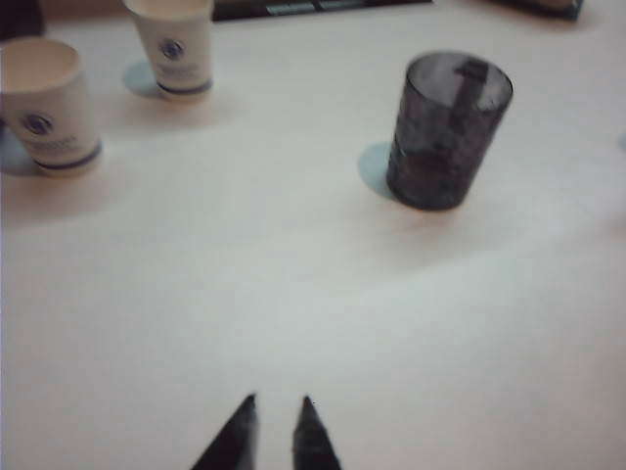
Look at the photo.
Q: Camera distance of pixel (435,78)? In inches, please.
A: 14.2
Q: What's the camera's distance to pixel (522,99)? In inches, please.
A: 19.2
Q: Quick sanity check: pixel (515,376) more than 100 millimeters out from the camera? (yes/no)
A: Yes.
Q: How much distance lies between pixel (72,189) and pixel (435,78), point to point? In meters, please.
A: 0.307
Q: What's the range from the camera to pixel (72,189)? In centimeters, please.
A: 36.3
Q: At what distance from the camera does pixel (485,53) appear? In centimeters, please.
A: 54.6
